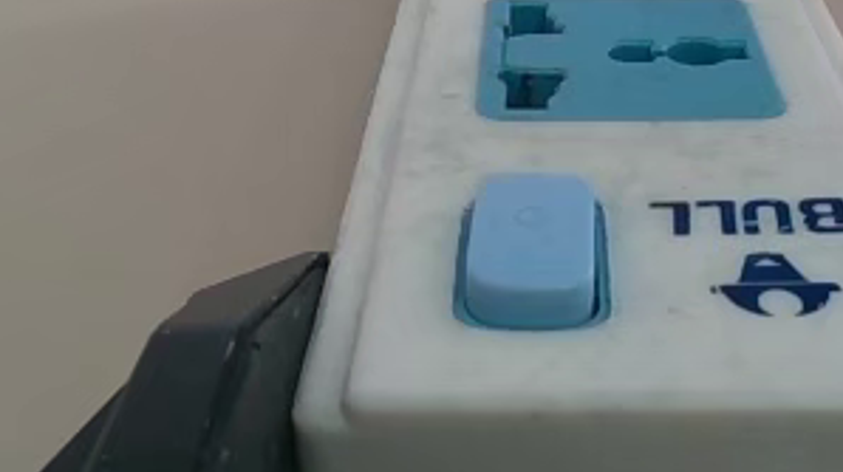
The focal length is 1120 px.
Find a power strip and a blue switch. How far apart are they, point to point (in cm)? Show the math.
Power strip: pixel (654, 346), depth ≈ 8.8 cm
Blue switch: pixel (527, 269), depth ≈ 9.1 cm
Offset across the image ≈ 1.2 cm
Depth offset = 9.1 - 8.8 = 0.3 cm
Total distance = √(offset across the image² + depth offset²) = √(1.2² + 0.3²) = 1.2 cm
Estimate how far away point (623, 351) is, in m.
0.09
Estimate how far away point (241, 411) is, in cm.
7.6
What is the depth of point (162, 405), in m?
0.07
